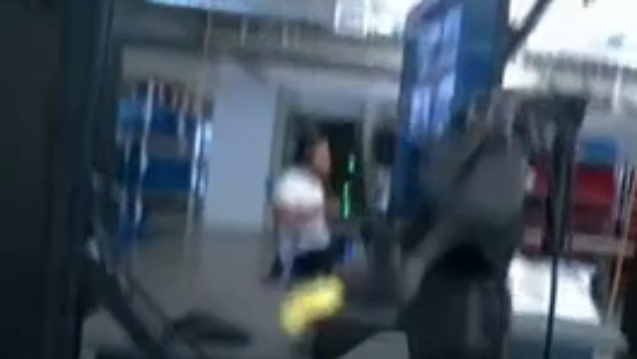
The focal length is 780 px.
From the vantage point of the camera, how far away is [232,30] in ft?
15.727

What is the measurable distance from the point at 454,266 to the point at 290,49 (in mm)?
4368

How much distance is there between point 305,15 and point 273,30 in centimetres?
20.3

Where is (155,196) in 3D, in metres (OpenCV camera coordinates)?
(-0.898, 0.105, 4.814)

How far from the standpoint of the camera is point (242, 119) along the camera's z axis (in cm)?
474.0

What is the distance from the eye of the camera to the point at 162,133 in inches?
190.22

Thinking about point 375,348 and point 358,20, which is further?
point 358,20

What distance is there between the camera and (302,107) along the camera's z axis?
4.683 metres

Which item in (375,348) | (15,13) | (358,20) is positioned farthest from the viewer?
(358,20)

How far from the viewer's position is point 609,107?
453.2 cm

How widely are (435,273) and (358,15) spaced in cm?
432.5

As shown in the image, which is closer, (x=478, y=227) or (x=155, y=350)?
(x=478, y=227)

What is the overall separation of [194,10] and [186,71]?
0.350 meters

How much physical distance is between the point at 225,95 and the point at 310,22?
0.642 m

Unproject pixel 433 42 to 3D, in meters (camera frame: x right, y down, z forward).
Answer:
(0.199, -0.236, 1.345)

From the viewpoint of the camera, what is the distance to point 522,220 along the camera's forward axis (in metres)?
0.430

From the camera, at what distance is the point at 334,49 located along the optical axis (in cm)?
468.5

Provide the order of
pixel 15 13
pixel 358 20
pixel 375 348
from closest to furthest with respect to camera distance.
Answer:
pixel 375 348 < pixel 15 13 < pixel 358 20

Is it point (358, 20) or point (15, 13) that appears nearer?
point (15, 13)

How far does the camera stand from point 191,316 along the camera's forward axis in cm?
115.9

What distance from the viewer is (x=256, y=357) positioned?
110.3cm

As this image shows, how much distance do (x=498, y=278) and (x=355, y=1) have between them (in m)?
4.347

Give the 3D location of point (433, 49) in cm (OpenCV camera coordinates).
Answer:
(19.8, -22.3, 134.1)
